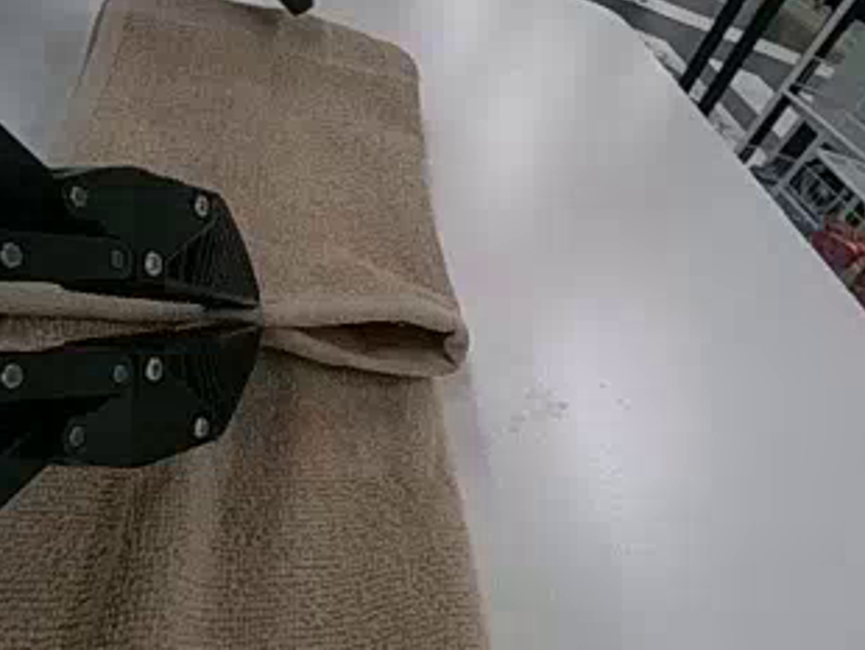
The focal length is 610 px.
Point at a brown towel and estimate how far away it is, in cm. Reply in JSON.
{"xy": [252, 99], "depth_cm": 30.3}
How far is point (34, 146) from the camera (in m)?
0.258
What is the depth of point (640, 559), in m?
0.218
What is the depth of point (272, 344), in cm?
21.0
